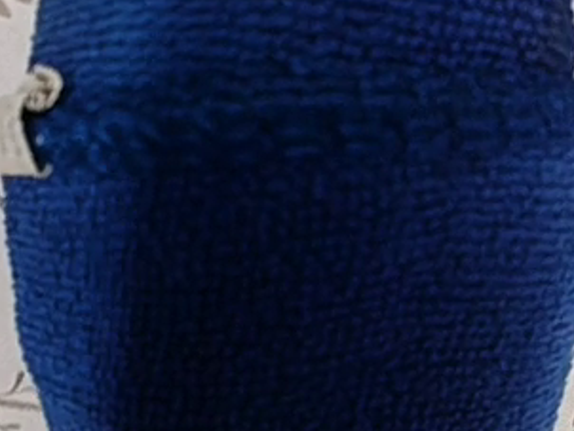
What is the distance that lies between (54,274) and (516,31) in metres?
0.043

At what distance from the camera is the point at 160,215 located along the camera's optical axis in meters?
0.046

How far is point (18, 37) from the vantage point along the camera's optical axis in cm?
9.2

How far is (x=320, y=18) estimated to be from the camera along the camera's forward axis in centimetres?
4.7

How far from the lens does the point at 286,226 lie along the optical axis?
47 millimetres

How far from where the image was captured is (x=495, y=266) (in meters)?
0.052

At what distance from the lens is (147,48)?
4.7 centimetres

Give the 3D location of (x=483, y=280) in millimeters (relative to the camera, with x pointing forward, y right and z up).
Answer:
(52, 16, -5)

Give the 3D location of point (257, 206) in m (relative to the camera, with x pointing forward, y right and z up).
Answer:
(0.046, -0.002, 0.001)

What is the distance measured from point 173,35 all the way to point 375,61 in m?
0.015

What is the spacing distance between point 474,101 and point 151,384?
0.033m

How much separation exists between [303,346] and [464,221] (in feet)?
0.053

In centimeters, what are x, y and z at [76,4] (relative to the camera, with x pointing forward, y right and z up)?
(5.1, -1.8, 1.8)

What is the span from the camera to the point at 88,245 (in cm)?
4.8

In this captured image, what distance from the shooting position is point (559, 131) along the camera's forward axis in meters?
0.052

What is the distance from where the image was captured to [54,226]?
5.0cm
